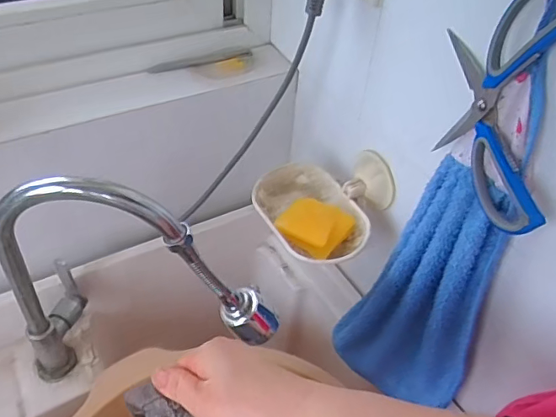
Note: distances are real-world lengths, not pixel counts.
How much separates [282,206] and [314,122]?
135 millimetres

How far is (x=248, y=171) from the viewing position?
0.729 meters

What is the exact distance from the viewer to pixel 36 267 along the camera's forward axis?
1.801 feet

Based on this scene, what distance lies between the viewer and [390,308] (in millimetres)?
531

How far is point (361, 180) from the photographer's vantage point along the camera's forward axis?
54.7 cm

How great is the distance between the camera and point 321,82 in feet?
1.925

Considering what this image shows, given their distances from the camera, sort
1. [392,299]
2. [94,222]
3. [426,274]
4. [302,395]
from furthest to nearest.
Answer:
[94,222] > [392,299] > [426,274] > [302,395]

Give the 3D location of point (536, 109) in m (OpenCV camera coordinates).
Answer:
(0.179, -0.068, 0.347)

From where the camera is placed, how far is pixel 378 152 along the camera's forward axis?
535 mm

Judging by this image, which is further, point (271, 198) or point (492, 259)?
point (271, 198)

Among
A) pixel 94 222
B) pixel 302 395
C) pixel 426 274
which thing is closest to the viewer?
pixel 302 395

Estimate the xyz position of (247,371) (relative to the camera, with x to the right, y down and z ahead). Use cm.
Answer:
(-2.0, 10.6, 32.4)

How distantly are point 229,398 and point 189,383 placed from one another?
0.131 ft

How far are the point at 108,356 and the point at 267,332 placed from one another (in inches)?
10.42

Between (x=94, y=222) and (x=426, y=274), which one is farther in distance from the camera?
(x=94, y=222)

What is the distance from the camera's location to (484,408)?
1.745 ft

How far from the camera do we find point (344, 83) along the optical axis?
546 mm

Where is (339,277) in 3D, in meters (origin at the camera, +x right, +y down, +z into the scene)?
(0.084, 0.094, 0.681)

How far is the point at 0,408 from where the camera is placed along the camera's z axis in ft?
1.770

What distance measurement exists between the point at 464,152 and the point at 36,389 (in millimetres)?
515

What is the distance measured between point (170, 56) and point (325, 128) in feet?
0.673

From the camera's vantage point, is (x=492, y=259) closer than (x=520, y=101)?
No

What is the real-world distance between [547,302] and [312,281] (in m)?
0.330
